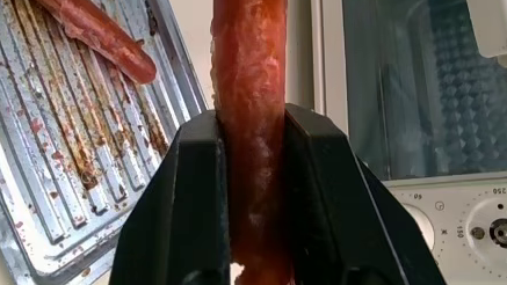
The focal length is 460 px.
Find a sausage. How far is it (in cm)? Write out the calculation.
Position in the image: (86, 23)
Opposite edges: (65, 28), (90, 1)
Size in pixels = sqrt((90 - 65)^2 + (28 - 1)^2) = 37 px
Physical size ≈ 1.8 cm
Distance from the camera = focal length * physical size / size in pixels = 460 * 1.8 / 37 = 22.4 cm
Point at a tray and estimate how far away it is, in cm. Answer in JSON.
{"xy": [65, 140], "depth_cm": 21.4}
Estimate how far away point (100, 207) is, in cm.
22.1
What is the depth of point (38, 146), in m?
0.204
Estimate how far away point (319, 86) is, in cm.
34.5
